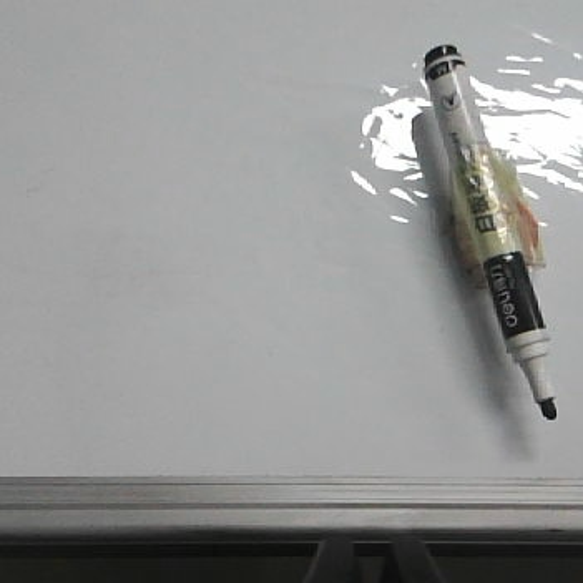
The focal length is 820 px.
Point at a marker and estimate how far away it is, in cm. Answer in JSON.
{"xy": [484, 213], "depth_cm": 28.1}
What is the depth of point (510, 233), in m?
0.280
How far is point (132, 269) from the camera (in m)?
0.292
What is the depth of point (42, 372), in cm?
28.0
